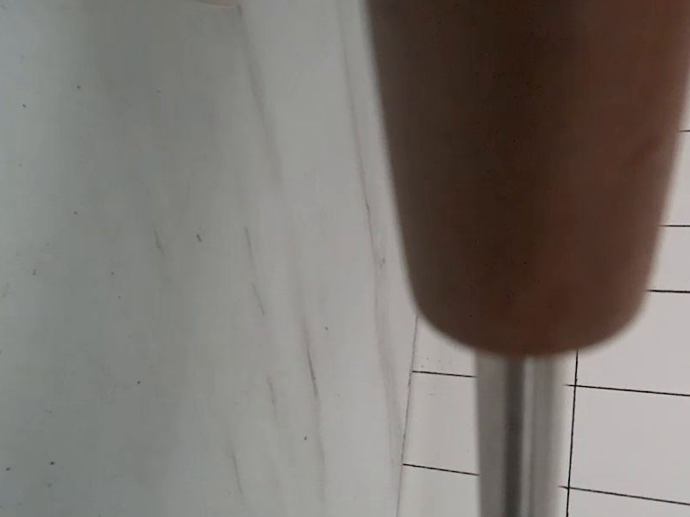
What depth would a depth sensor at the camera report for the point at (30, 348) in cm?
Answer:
~24 centimeters
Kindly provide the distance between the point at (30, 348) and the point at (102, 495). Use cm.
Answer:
~6 centimeters
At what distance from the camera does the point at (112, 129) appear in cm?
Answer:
~26 centimeters
